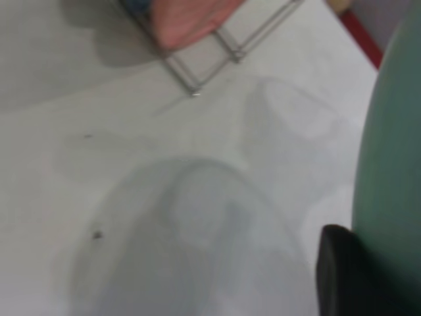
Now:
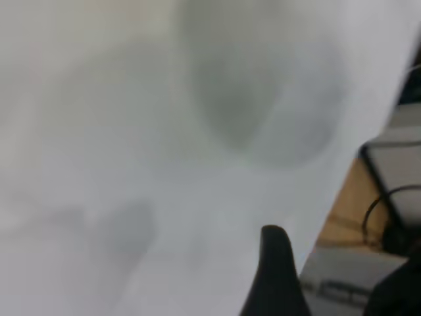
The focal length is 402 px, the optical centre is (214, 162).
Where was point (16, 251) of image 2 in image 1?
out of view
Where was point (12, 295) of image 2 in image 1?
out of view
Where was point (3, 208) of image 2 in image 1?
out of view
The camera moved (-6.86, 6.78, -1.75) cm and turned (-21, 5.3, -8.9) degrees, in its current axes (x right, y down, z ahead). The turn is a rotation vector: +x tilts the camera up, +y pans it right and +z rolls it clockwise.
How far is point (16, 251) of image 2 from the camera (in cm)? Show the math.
Match in image 1: out of view, so can't triangulate
Estimated depth ≈ 17.3 cm
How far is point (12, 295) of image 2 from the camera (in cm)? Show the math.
Match in image 1: out of view, so can't triangulate
Estimated depth ≈ 17.1 cm
